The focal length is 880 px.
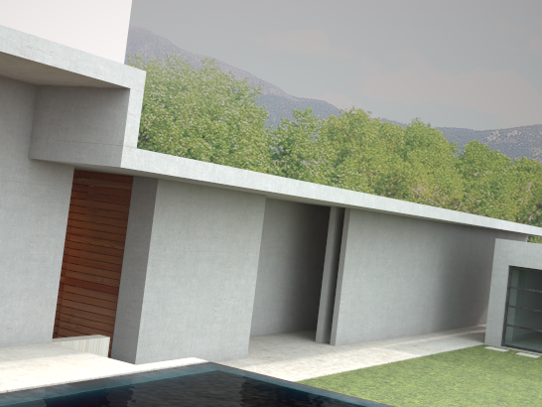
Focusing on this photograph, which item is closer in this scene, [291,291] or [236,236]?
[236,236]

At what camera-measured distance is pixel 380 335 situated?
2141cm

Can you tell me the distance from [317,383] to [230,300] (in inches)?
81.1

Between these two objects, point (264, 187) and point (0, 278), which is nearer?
point (0, 278)

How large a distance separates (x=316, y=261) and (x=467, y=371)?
470 centimetres

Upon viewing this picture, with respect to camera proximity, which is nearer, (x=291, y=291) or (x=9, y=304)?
(x=9, y=304)

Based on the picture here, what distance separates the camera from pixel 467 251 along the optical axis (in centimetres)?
2673

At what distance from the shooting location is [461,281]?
26.5 m

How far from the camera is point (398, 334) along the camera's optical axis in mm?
22436

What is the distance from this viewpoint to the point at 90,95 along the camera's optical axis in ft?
33.7

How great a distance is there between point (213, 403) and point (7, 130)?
4.09 meters

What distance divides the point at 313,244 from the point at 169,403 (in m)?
12.4

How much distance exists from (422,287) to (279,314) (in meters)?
5.26

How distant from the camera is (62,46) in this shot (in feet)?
29.4

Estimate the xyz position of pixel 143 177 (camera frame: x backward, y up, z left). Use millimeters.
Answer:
(-13250, 399, 1943)

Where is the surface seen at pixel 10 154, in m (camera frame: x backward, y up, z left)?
(-10.47, 0.59, 3.17)

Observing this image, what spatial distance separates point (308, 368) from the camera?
1574 centimetres

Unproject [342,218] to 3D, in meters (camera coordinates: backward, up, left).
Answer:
(-19.78, -0.34, -1.59)

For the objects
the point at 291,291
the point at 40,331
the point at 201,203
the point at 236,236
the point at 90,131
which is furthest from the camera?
the point at 291,291

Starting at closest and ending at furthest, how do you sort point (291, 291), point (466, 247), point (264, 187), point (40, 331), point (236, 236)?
point (40, 331), point (264, 187), point (236, 236), point (291, 291), point (466, 247)

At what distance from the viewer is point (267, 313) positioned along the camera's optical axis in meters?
19.5

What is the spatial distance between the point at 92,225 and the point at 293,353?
5273mm

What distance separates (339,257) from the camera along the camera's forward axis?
19283 mm
